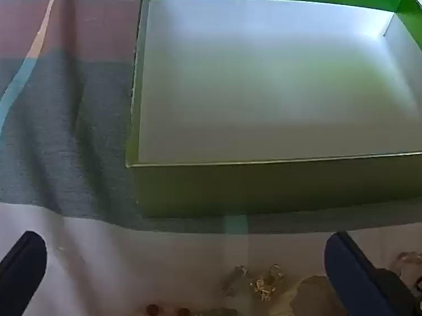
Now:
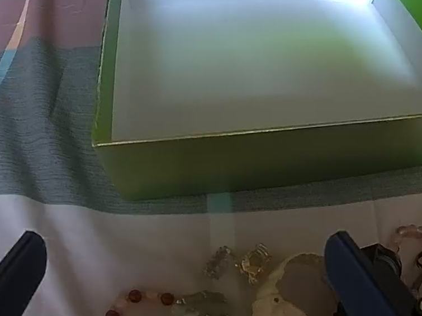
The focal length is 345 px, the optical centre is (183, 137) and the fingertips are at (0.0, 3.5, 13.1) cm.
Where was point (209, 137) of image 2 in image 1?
[235, 164]
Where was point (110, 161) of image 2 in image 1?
[137, 181]
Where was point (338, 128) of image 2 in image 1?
[351, 161]
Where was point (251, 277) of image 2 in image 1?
[264, 296]
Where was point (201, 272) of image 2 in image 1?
[216, 289]
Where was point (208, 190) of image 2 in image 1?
[226, 212]
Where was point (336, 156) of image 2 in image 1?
[349, 186]
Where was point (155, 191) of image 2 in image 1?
[176, 211]
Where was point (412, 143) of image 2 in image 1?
[416, 175]
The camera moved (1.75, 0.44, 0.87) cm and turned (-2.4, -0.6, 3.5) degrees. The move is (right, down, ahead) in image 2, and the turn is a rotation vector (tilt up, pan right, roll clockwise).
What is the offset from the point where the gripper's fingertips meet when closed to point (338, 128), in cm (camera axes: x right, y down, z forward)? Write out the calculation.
In image 1: (351, 161)
Lens distortion: too large to triangulate
Estimated depth ≈ 16.3 cm
Right of the camera ≈ 7.9 cm
Down from the camera ≈ -0.4 cm
Offset = (right, down, depth) - fingertips = (7.9, -0.4, 16.3) - (0.0, 3.5, 13.1) = (7.9, -3.9, 3.2) cm
If I closed now, would that point be between the fingertips? no
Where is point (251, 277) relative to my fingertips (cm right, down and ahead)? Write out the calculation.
In image 1: (264, 296)
Lens distortion: too large to triangulate
Estimated depth ≈ 19.1 cm
Right of the camera ≈ 4.0 cm
Down from the camera ≈ 8.4 cm
Offset = (right, down, depth) - fingertips = (4.0, 8.4, 19.1) - (0.0, 3.5, 13.1) = (4.0, 4.9, 6.0) cm
If I closed now, would that point be between the fingertips? no
